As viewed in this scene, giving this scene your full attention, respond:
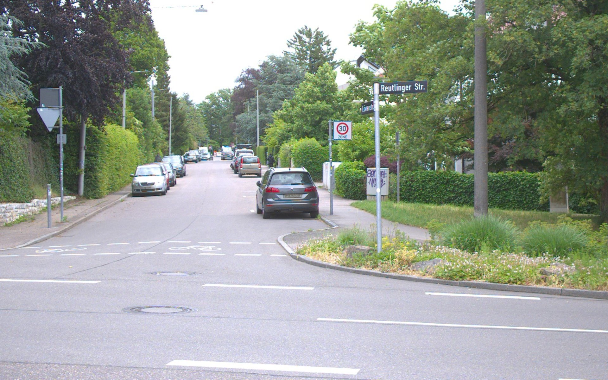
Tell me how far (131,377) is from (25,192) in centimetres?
3026

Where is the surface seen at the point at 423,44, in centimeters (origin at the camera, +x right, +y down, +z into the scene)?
(368, -427, 3285)

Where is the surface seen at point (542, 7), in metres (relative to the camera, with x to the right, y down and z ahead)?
(5.77, -4.27, 26.06)

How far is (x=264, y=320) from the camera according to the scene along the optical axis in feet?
37.0

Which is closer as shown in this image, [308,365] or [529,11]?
[308,365]

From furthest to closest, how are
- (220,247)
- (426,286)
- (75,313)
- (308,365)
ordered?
1. (220,247)
2. (426,286)
3. (75,313)
4. (308,365)

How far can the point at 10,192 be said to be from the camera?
34.4m

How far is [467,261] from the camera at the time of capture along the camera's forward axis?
16.5m

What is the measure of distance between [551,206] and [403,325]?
31.4 m

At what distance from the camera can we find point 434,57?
30.7 meters

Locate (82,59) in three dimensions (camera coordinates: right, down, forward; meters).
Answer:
(-8.50, -4.87, 42.07)

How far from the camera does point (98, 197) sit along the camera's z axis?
4886cm

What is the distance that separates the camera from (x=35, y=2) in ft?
138

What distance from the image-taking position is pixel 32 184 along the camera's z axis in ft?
128

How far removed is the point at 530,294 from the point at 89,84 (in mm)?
31122

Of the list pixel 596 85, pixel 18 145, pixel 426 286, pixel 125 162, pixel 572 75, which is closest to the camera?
pixel 426 286

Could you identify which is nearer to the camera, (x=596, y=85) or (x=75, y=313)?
(x=75, y=313)

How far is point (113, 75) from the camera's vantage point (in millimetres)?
43278

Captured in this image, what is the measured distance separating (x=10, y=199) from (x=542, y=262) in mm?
21830

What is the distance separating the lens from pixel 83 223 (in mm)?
33203

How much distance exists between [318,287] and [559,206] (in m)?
28.2

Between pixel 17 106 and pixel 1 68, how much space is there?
281 inches

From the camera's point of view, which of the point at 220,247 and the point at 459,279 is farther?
the point at 220,247
